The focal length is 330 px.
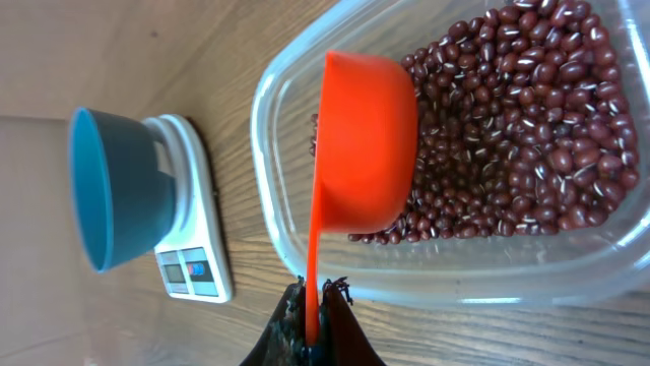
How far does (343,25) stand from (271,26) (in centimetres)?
16.3

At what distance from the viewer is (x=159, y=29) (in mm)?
431

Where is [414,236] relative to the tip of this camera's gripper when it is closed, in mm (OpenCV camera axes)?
(47, -7, 72)

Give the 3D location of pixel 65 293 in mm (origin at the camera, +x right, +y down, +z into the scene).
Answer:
(-736, 321, 936)

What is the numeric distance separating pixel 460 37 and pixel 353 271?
0.16 meters

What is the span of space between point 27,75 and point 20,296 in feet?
1.96

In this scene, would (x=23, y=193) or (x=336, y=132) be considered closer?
(x=336, y=132)

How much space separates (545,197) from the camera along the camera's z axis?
0.12m

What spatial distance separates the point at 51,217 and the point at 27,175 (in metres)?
0.13

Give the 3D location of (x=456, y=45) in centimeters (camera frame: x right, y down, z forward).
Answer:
(5.8, -5.8, 14.1)

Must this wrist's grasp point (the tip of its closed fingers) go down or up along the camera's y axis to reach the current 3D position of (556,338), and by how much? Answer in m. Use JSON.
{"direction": "down", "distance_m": 0.037}

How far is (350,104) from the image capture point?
0.274 feet

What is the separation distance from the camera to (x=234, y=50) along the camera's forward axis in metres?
0.32

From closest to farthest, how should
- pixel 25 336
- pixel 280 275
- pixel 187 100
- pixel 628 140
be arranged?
pixel 628 140 < pixel 280 275 < pixel 187 100 < pixel 25 336

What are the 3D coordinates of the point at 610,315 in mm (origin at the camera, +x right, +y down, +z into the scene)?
(120, 56, 136)

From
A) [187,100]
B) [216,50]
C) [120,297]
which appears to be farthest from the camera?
[120,297]

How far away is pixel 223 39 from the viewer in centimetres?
32.5

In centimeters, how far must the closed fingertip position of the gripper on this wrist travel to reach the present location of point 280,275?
20.5

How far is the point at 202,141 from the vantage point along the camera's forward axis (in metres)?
0.37

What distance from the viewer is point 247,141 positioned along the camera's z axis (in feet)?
1.02

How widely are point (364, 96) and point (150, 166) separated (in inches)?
11.15

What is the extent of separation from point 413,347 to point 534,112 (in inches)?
6.02

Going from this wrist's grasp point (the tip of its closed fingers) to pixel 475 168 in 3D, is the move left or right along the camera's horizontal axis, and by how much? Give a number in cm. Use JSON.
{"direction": "right", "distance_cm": 6.9}

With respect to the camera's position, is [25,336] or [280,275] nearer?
[280,275]

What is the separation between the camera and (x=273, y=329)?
2.60 inches

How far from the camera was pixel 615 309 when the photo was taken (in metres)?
0.14
